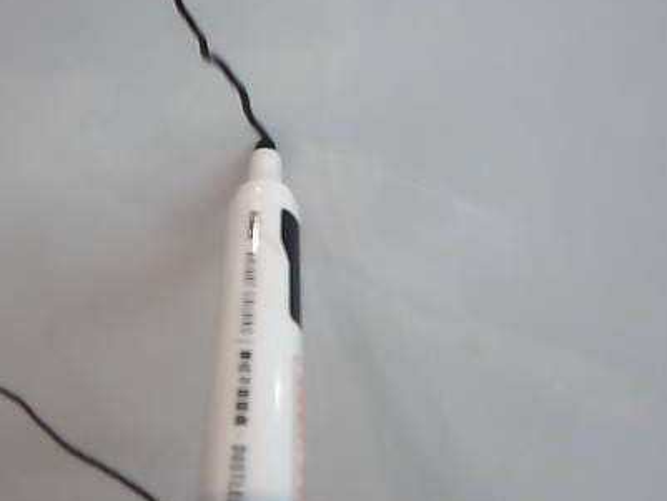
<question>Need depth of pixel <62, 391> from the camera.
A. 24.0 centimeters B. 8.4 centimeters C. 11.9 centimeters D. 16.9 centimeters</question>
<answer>A.</answer>
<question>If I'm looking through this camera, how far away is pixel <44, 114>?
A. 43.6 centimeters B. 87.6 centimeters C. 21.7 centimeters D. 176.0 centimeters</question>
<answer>C.</answer>
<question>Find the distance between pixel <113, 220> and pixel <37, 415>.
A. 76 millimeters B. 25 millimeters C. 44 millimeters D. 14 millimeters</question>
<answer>A.</answer>
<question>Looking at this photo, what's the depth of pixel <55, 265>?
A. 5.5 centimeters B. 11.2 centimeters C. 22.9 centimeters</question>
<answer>C.</answer>
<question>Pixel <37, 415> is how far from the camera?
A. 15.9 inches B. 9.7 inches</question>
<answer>B.</answer>
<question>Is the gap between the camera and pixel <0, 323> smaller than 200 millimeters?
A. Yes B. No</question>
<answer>B.</answer>
